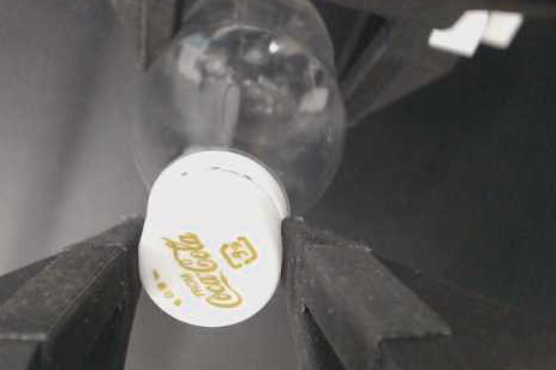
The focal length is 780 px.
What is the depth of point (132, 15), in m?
0.271
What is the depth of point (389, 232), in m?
0.369
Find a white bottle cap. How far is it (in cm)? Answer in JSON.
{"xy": [213, 250], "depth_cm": 15.7}
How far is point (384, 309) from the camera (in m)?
0.098
